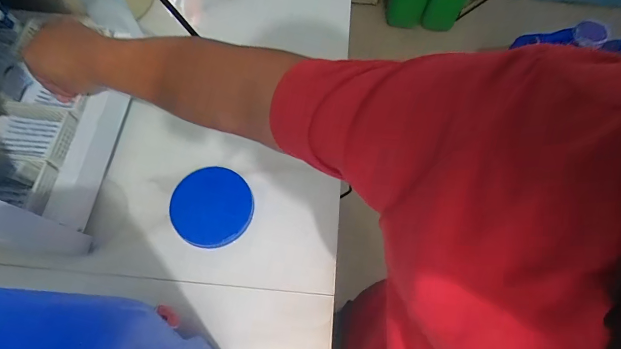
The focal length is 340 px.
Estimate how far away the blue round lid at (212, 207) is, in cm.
51.0
